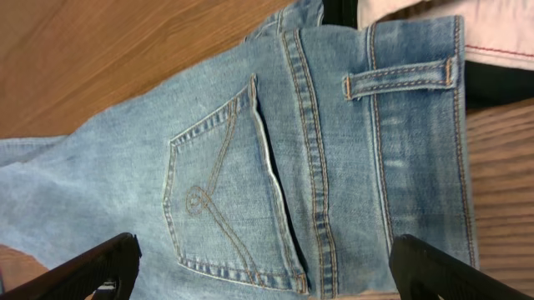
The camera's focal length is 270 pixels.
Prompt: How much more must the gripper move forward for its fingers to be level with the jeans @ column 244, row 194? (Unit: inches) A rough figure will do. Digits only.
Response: 5

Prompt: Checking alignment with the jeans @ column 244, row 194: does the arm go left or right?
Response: left

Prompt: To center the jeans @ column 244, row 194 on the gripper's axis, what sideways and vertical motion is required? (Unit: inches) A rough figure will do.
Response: 1 to the left, 2 down

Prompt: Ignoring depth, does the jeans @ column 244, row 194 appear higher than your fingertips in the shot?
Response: yes

